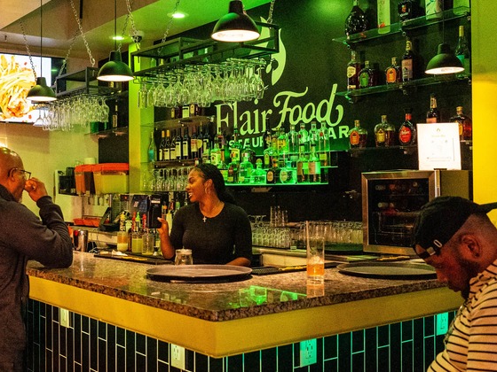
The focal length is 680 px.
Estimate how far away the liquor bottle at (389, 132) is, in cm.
500.8
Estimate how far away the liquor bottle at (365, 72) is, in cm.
517.2
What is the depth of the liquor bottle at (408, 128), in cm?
485.2
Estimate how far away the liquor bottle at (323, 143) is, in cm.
550.8
